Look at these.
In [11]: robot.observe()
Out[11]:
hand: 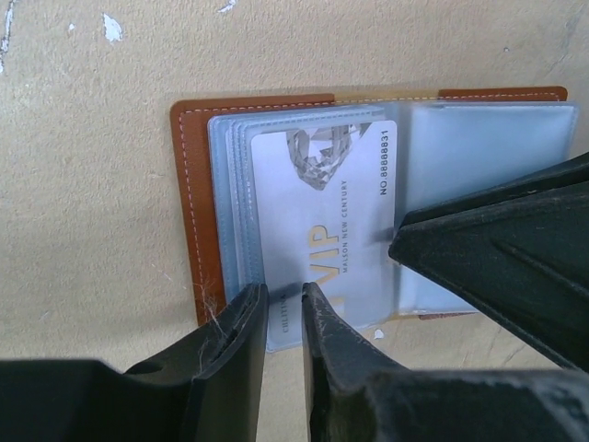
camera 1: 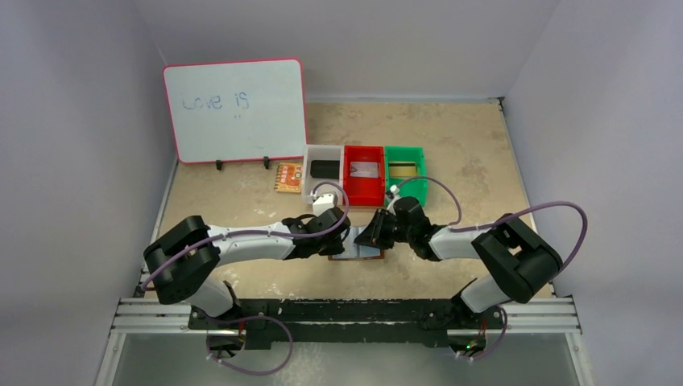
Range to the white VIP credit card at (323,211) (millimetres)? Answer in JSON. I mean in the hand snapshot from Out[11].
{"estimate_mm": 147}
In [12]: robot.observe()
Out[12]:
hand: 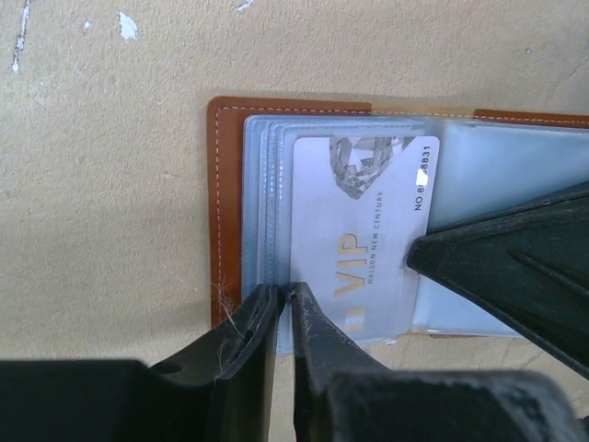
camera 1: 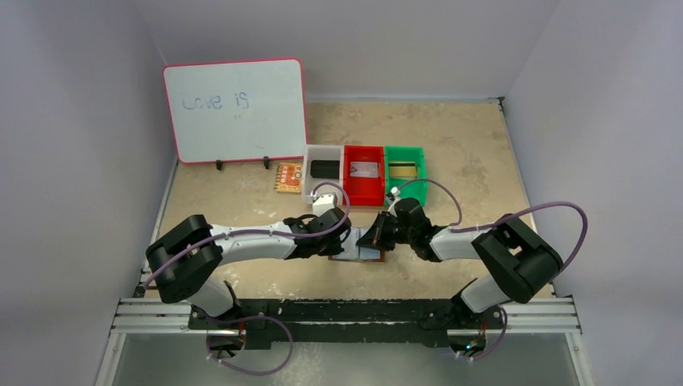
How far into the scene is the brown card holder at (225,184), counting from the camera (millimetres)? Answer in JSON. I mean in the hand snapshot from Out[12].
{"estimate_mm": 141}
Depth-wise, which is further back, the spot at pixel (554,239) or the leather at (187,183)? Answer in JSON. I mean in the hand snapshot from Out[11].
{"estimate": "leather at (187,183)"}
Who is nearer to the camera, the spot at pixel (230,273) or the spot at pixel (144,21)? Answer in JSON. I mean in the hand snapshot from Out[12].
{"estimate": "spot at pixel (144,21)"}
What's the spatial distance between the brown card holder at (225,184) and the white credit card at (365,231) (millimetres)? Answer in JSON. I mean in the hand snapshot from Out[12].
{"estimate_mm": 55}
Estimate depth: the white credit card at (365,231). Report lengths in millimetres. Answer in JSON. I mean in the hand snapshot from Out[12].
{"estimate_mm": 150}
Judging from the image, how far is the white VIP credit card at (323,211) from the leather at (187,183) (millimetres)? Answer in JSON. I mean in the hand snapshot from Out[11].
{"estimate_mm": 50}
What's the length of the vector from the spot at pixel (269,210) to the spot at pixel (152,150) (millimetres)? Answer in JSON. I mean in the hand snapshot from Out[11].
{"estimate_mm": 45}
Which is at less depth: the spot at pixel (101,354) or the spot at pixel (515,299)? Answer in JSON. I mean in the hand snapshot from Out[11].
{"estimate": "spot at pixel (515,299)"}
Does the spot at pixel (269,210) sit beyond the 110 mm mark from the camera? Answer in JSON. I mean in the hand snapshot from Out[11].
{"estimate": true}
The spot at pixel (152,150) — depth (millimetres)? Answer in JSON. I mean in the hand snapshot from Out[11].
{"estimate_mm": 135}
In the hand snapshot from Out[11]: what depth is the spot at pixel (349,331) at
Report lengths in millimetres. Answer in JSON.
{"estimate_mm": 94}
